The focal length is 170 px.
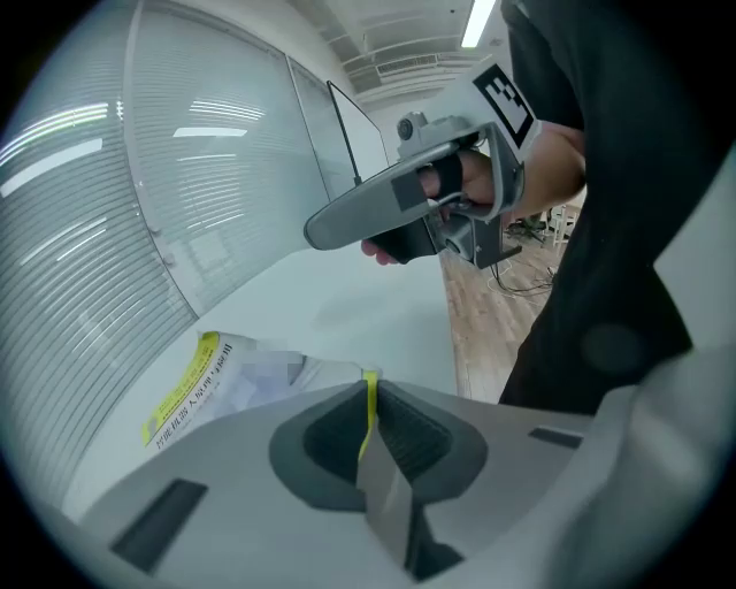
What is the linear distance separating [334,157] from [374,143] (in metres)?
0.35

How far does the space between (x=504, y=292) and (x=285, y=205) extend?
1.99 meters

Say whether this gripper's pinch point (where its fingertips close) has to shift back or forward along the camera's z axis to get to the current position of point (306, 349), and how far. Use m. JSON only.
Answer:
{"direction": "forward", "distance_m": 0.099}

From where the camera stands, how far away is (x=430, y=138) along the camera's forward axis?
0.294 feet

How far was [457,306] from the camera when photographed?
1497 mm

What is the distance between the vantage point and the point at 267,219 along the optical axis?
2.151 feet

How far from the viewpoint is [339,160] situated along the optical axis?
1.29m

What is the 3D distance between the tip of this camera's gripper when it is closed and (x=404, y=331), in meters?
0.10

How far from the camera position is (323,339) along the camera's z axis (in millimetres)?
218

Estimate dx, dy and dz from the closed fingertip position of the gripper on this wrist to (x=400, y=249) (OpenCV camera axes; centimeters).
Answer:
(2.0, -9.4, 3.9)

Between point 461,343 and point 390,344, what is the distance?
121.4cm

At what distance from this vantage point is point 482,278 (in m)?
1.78

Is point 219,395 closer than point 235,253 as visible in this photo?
Yes

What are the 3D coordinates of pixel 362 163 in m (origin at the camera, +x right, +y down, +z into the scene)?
(-0.037, -0.784, 0.893)

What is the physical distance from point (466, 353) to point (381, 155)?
70.87 inches

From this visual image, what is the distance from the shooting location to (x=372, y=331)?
213 mm

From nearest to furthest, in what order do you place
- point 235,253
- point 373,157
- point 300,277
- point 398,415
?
point 398,415, point 300,277, point 235,253, point 373,157

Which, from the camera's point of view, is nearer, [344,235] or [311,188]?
[344,235]

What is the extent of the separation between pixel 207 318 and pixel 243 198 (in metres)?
0.47

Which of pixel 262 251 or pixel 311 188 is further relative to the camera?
pixel 311 188

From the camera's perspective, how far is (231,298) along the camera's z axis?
462 mm

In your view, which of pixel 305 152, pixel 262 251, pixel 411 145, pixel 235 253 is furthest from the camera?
pixel 305 152

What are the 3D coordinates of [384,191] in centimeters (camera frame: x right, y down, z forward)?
(0.8, -5.5, 8.4)

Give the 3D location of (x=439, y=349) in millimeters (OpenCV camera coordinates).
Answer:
(74, 57, 170)

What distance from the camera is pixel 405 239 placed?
14.6 centimetres

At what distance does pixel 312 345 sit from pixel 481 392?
1076 millimetres

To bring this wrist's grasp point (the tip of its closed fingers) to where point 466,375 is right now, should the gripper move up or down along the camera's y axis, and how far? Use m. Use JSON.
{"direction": "down", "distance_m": 0.455}
